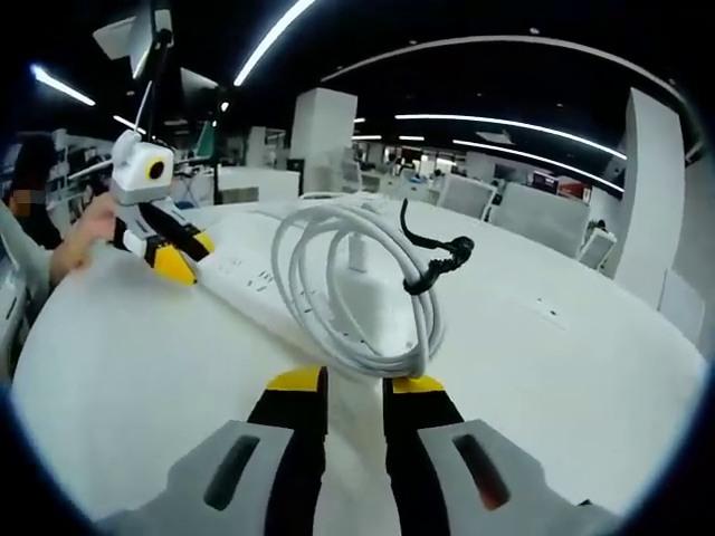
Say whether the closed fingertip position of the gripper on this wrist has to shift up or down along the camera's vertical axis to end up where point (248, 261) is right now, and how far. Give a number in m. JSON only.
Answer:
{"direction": "up", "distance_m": 0.062}

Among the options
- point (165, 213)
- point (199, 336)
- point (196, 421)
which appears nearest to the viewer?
point (196, 421)

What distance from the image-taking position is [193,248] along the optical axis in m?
0.22

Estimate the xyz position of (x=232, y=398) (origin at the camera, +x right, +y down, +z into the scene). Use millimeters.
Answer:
(-72, 76, 108)

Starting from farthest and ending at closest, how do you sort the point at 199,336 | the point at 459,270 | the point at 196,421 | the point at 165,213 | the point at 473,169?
the point at 473,169 > the point at 459,270 > the point at 165,213 > the point at 199,336 > the point at 196,421

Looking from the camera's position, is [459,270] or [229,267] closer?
[229,267]

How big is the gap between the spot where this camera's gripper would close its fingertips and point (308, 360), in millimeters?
49

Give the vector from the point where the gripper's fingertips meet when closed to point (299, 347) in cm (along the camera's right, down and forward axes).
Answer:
(-5.2, 0.2, 3.0)

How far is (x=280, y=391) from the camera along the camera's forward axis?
0.274ft

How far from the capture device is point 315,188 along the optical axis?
14.314 ft

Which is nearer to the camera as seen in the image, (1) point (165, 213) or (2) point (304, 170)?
(1) point (165, 213)

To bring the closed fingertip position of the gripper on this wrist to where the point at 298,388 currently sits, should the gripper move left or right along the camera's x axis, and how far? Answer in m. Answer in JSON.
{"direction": "left", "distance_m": 0.036}

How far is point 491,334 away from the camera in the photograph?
19.1cm

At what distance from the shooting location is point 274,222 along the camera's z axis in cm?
43.2

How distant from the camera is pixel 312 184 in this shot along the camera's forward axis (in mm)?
4323

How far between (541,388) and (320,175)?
4668 mm

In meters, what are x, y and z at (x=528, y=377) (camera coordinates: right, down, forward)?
(0.139, 0.090, 0.137)

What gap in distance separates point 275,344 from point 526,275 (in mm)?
414

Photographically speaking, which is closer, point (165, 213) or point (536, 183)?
point (165, 213)

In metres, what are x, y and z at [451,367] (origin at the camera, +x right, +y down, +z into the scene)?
(0.069, 0.074, 0.152)

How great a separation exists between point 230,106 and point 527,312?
6.13 m

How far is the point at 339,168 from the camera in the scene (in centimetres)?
349.6

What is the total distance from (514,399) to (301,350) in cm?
15.9

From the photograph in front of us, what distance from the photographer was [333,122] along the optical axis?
159.87 inches

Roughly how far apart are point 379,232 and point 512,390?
15.3 centimetres

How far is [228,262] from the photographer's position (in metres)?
0.25

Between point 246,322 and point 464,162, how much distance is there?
534.4 centimetres
